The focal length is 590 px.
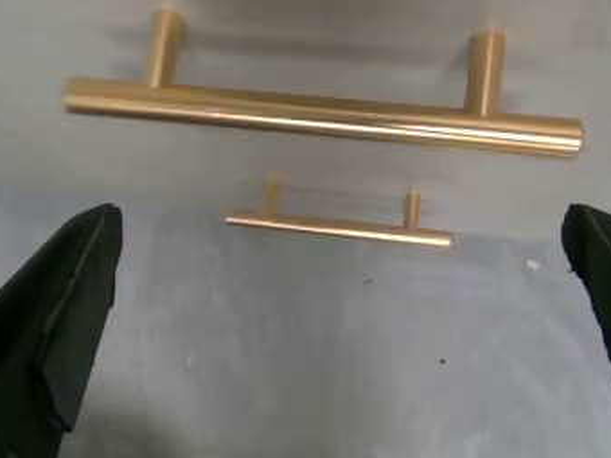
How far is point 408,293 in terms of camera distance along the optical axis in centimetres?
55.8

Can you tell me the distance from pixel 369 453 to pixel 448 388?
95 mm

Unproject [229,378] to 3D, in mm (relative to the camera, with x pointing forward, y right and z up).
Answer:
(563, -74, -146)

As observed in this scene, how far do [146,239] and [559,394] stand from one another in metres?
0.424

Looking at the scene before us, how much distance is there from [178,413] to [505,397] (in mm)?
309

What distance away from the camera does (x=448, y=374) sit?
1.773 ft

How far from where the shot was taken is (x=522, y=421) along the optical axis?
1.726 ft

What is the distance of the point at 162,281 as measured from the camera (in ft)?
1.928

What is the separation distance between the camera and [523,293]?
54.7 centimetres

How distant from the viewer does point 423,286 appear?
55.8 cm

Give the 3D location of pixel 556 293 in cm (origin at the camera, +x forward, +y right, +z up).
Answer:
(54.4, 23.4, -6.1)

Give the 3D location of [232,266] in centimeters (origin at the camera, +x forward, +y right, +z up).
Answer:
(58.1, -7.3, -3.9)

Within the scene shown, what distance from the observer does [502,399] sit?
20.91 inches

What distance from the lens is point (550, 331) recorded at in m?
0.538

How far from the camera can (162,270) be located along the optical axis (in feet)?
1.935

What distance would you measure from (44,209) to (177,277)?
168 mm

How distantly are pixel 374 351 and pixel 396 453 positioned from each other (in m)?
0.094

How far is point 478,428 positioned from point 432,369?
0.066m
